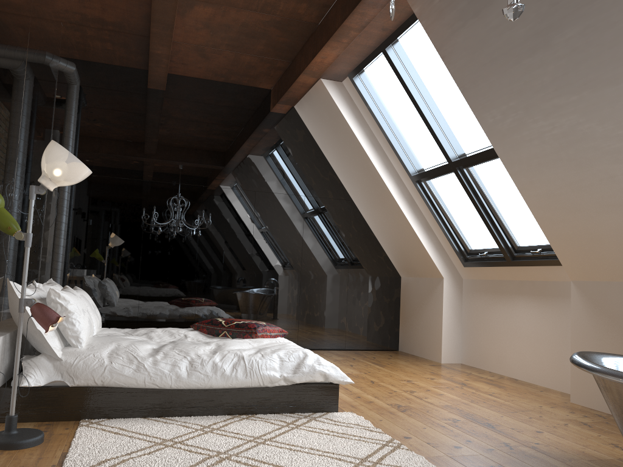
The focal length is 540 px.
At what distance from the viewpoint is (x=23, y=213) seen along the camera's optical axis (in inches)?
172

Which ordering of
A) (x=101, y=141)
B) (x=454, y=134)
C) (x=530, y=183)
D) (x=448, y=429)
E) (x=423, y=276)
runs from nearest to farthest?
(x=448, y=429) < (x=530, y=183) < (x=454, y=134) < (x=101, y=141) < (x=423, y=276)

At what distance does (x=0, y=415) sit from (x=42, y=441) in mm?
499

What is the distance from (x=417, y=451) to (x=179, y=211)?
178 inches

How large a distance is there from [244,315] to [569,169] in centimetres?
423

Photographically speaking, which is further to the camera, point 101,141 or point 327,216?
point 327,216

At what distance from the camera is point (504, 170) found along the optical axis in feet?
16.0

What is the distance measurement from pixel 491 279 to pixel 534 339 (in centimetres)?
90

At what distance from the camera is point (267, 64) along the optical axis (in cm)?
624

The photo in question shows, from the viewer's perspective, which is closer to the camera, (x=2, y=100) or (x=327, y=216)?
(x=2, y=100)

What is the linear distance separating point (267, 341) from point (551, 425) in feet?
6.89

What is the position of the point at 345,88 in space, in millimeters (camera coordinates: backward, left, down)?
(-6198, -395, -1667)

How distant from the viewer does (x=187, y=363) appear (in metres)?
3.46

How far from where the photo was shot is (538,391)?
4834 mm

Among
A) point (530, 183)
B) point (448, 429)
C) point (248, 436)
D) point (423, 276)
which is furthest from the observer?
point (423, 276)

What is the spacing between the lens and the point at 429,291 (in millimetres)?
6718

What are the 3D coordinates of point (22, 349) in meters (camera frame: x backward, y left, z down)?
(-3.68, 1.97, 0.79)

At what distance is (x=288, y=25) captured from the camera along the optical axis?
5.25m

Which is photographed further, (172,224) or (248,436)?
(172,224)

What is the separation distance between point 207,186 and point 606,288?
4518mm

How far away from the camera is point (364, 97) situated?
5.96m

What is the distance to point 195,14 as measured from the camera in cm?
513

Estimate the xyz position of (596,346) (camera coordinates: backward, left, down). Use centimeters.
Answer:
(-423, -224, 89)
